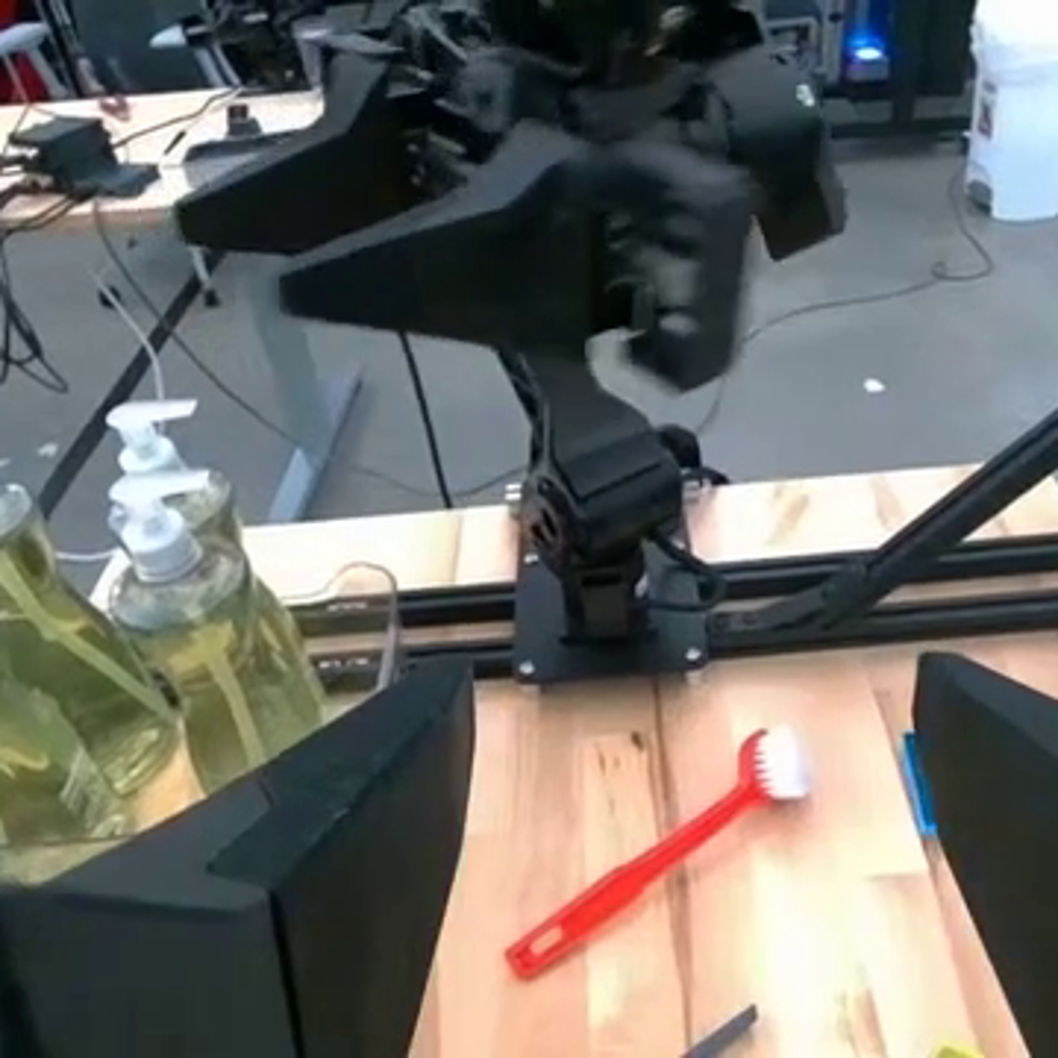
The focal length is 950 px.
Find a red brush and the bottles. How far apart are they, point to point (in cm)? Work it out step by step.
Red brush: at (656, 853), depth ≈ 50.8 cm
Bottles: at (51, 636), depth ≈ 51.5 cm
Offset across the image ≈ 34.9 cm
Depth offset = 51.5 - 50.8 = 0.7 cm
Total distance = √(offset across the image² + depth offset²) = √(34.9² + 0.7²) = 34.9 cm
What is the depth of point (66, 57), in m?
3.012
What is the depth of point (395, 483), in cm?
225.7
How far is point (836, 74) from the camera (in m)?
3.735
